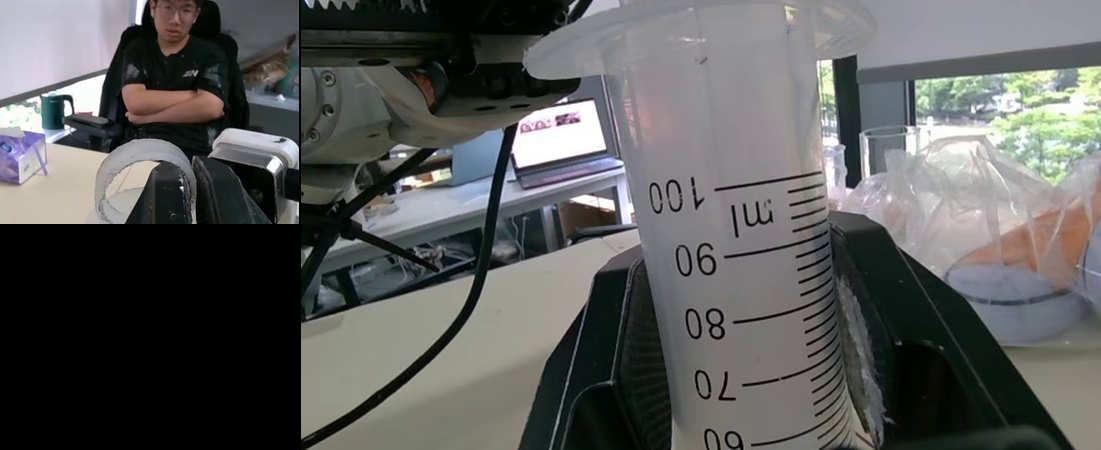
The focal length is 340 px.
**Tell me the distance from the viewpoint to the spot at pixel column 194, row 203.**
Roughly 8.8 cm.

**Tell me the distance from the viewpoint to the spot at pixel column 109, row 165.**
Roughly 9.9 cm.

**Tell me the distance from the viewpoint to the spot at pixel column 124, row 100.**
Roughly 122.0 cm.

